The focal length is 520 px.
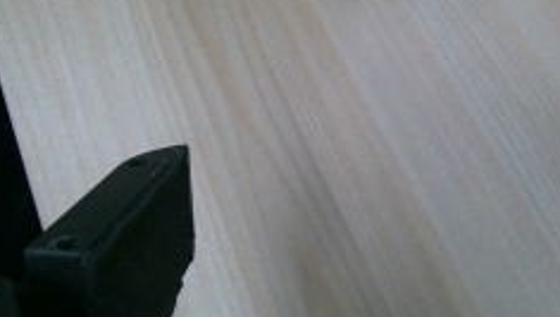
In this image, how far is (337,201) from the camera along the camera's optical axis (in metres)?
0.16

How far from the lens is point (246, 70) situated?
0.570 feet

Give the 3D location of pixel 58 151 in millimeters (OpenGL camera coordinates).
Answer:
(-71, 3, -175)

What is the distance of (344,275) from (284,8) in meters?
0.09

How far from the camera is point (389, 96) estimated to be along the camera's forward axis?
0.16 m

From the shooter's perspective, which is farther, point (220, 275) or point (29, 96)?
point (29, 96)

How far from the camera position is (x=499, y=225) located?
0.487 feet

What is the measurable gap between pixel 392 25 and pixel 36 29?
12.4 centimetres

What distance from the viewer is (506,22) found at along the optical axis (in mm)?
166

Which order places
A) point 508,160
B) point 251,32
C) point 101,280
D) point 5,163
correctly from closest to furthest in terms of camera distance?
point 101,280
point 508,160
point 251,32
point 5,163

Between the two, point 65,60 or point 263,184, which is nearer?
point 263,184

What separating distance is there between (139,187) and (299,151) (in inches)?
3.39

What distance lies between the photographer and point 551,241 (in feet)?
0.48

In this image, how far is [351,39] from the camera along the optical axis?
17.2 centimetres

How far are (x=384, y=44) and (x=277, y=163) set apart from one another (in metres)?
0.05

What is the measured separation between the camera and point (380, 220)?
0.15 meters

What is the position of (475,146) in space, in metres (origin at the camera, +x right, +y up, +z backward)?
(0.061, 0.004, -0.156)

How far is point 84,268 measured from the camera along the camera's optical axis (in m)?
0.07

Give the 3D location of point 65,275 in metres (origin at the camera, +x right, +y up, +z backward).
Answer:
(-0.026, -0.014, -0.066)

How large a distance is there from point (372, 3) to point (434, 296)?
0.322 feet

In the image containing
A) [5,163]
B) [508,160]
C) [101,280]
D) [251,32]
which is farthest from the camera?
[5,163]

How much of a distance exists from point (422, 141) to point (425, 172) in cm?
1.0

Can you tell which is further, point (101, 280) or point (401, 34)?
point (401, 34)
